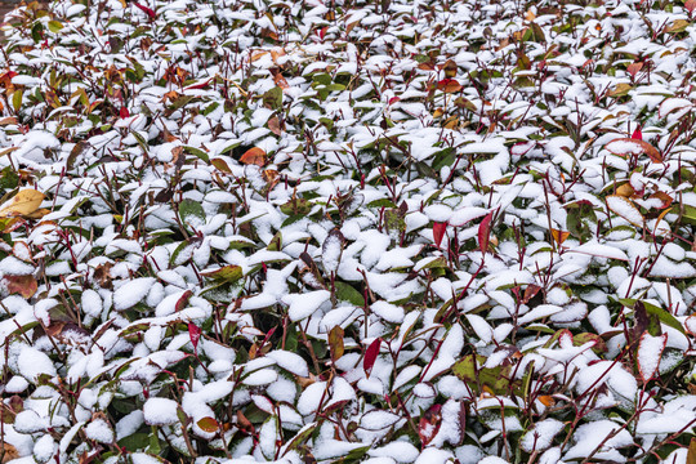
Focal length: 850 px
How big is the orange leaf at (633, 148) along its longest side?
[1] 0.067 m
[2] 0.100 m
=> [1] 0.067 m
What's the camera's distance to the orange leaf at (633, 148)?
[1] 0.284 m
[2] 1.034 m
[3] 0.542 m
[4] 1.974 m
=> [2] 1.034 m
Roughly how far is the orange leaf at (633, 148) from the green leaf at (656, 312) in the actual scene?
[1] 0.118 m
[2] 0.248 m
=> [2] 0.248 m
